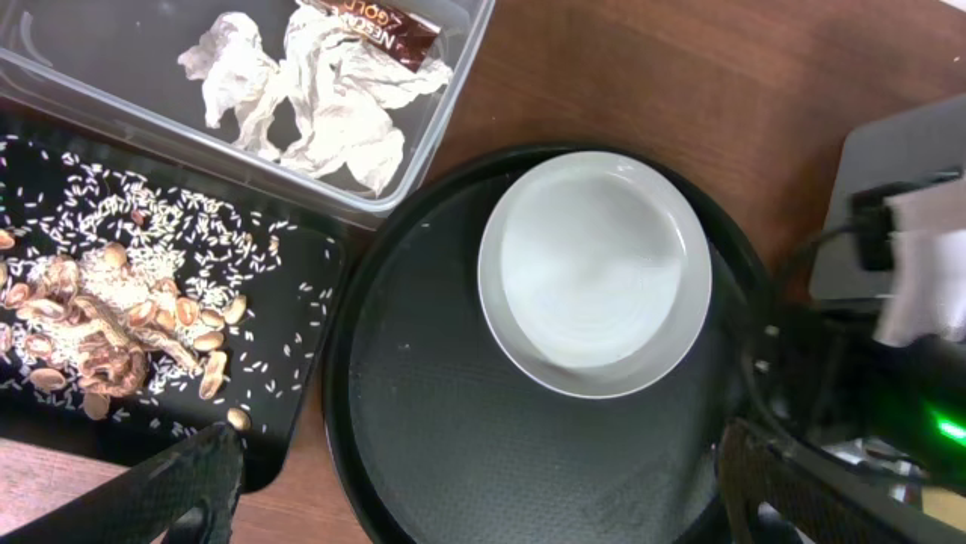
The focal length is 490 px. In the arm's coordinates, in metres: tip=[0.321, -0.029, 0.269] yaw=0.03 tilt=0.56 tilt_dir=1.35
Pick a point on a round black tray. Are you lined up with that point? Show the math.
Round black tray: pixel (485, 460)
Going straight down, the gripper lands at: (424, 349)
Offset right in the picture ~ 0.048 m
Offset up in the picture ~ -0.082 m
Picture right, in the arm's axes = (cos(yaw), sin(yaw)) = (cos(0.03), sin(0.03)) = (1.000, 0.030)
Picture up, in the arm's axes = (-sin(yaw), cos(yaw)) = (-0.030, 1.000)
Move = offset right * picture right + offset up * picture up = 0.048 * (1.000, 0.030) + (-0.082) * (-0.030, 1.000) = (0.050, -0.081) m
New position = tip + move = (0.321, -0.029) + (0.050, -0.081) = (0.371, -0.110) m
Length of the move = sqrt(0.050**2 + (-0.081)**2) = 0.095 m
Lined up (within 0.02 m)? 0.095 >= 0.02, so no
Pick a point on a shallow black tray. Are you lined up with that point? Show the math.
Shallow black tray: pixel (55, 428)
Going straight down, the gripper lands at: (424, 349)
Offset right in the picture ~ -0.241 m
Offset up in the picture ~ -0.052 m
Picture right, in the arm's axes = (cos(yaw), sin(yaw)) = (cos(0.03), sin(0.03)) = (1.000, 0.030)
Picture up, in the arm's axes = (-sin(yaw), cos(yaw)) = (-0.030, 1.000)
Move = offset right * picture right + offset up * picture up = -0.241 * (1.000, 0.030) + (-0.052) * (-0.030, 1.000) = (-0.239, -0.059) m
New position = tip + move = (0.321, -0.029) + (-0.239, -0.059) = (0.082, -0.088) m
Length of the move = sqrt((-0.239)**2 + (-0.059)**2) = 0.246 m
Lined up (within 0.02 m)? 0.246 >= 0.02, so no
